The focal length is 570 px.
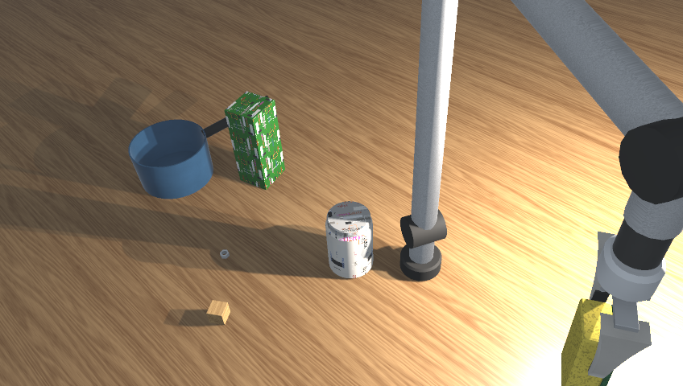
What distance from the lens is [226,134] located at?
1431 millimetres

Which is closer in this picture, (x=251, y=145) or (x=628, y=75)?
(x=628, y=75)

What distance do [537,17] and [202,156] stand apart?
88.8cm

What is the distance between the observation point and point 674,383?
2.992ft

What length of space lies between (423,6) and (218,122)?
689mm

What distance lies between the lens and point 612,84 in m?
0.452

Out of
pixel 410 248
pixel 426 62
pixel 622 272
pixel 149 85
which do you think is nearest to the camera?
pixel 622 272

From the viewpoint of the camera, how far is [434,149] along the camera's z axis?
87.5 cm

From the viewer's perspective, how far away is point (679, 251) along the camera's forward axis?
1.102 metres

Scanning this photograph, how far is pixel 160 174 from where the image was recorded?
121.9cm

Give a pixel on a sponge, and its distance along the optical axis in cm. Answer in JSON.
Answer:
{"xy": [583, 345], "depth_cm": 57.3}

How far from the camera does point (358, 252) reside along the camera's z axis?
103.5 cm

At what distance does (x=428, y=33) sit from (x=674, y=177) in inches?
16.40

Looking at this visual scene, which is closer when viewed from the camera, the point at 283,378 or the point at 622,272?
the point at 622,272

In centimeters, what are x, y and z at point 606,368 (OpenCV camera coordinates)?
(25.2, 16.8, 54.5)

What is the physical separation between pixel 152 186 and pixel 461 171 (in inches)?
27.07

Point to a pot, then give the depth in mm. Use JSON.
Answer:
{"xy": [172, 150], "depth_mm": 1379}

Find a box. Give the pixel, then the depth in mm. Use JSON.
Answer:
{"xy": [255, 139], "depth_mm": 1178}

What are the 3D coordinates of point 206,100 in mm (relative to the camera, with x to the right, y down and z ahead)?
(-365, -252, 1545)

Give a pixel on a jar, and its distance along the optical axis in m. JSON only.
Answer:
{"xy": [349, 239], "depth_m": 1.009}

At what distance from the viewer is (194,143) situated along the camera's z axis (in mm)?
1361
